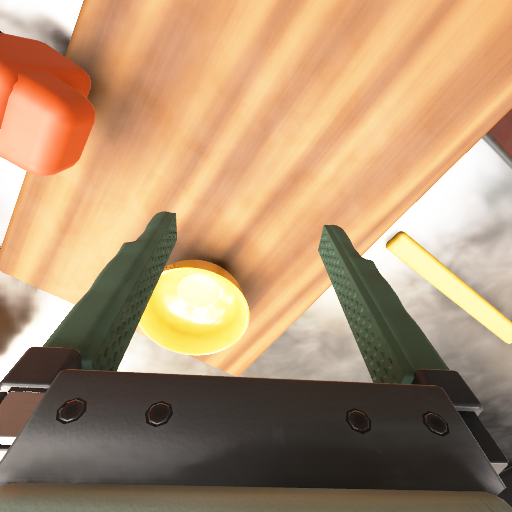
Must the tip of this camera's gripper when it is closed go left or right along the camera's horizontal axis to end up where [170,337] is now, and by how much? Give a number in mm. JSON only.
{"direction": "left", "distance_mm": 95}

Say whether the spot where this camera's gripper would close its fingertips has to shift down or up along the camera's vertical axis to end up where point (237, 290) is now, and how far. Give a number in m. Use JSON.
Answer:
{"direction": "down", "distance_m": 0.048}

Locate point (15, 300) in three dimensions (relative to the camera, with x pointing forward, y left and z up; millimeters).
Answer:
(398, 322, -60)

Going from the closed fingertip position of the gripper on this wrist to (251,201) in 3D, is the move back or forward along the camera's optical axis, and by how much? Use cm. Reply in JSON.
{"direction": "forward", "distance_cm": 13.6}

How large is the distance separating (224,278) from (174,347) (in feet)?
0.38

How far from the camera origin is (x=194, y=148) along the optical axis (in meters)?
0.28

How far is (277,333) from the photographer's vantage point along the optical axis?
0.40 m

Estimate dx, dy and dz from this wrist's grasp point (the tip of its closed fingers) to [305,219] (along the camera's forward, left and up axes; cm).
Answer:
(14.7, -5.6, 2.5)

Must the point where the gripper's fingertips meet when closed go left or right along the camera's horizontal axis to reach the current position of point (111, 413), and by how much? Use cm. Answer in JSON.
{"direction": "left", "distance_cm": 2.2}

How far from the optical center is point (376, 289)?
11.2 centimetres

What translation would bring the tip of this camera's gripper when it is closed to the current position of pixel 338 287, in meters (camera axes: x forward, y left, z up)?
(-0.034, -0.041, -0.028)

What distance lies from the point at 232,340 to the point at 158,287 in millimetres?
102

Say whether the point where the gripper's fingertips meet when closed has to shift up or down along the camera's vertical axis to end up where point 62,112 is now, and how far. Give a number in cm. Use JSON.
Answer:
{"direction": "up", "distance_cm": 6.5}

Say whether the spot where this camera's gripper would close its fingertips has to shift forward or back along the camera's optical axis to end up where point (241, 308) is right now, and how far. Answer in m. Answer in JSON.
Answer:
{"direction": "forward", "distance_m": 0.164}

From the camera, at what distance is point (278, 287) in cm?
35.8

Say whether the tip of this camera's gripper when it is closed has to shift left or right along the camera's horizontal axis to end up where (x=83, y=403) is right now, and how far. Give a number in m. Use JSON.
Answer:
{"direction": "left", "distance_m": 0.028}

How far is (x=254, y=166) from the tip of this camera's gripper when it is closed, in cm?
13.9

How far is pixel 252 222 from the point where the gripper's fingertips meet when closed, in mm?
149

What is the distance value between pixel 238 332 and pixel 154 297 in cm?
10.3

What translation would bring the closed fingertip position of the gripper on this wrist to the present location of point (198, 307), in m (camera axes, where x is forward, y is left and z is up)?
(0.195, 0.067, -0.076)
